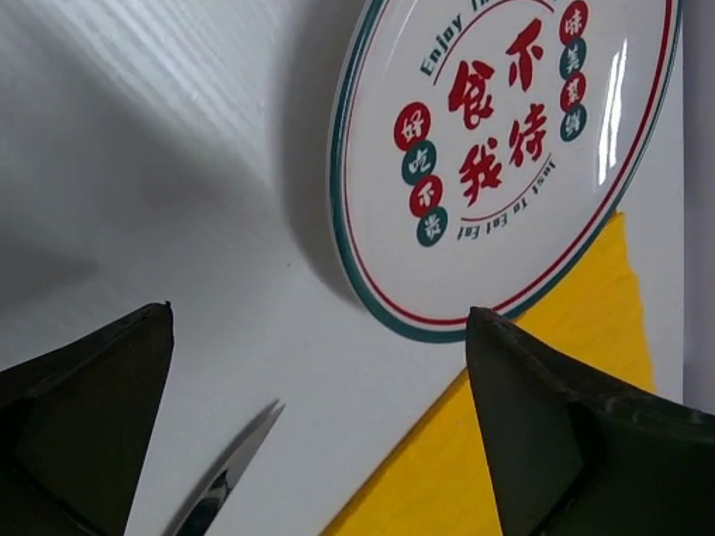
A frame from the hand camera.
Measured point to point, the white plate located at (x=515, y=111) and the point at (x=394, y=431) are 17 cm apart.
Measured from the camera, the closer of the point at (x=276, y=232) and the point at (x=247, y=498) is the point at (x=276, y=232).
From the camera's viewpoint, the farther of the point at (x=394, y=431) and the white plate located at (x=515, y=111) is the point at (x=394, y=431).
